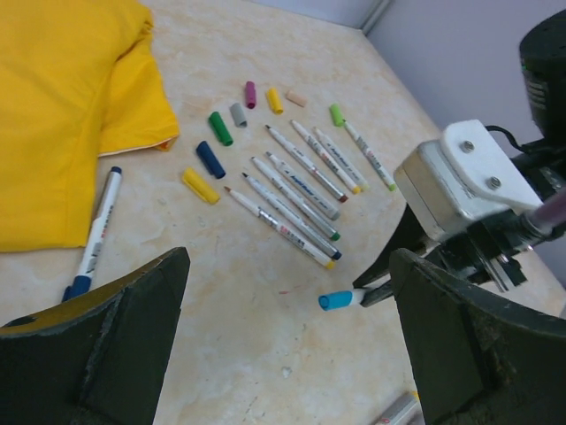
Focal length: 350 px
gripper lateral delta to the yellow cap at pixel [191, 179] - 9.2 cm to the left
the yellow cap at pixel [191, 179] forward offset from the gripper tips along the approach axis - 14.9 cm
